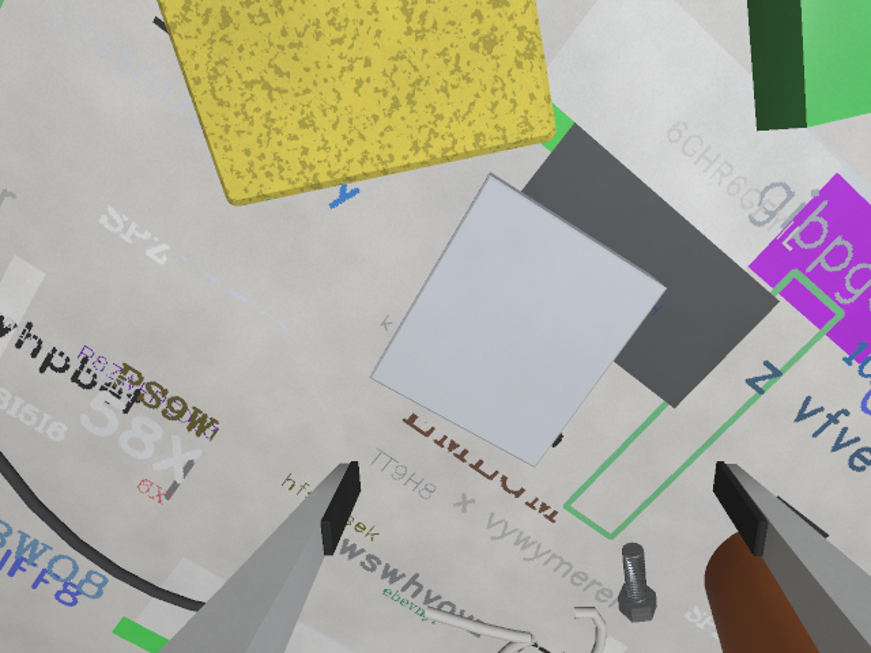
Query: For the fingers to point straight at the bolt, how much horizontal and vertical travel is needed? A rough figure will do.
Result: Right 2 inches, down 4 inches.
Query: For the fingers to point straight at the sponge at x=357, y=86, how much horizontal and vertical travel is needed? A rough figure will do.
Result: Left 2 inches, up 4 inches.
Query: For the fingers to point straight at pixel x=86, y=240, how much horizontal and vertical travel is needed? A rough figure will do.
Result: Left 7 inches, up 2 inches.
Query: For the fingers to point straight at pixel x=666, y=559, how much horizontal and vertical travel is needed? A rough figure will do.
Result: Right 3 inches, down 4 inches.
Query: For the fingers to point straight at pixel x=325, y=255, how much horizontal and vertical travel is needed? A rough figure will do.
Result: Left 3 inches, up 2 inches.
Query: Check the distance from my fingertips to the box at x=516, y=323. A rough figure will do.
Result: Approx. 2 inches.
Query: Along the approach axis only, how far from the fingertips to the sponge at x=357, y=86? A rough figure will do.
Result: Approx. 1 inch.
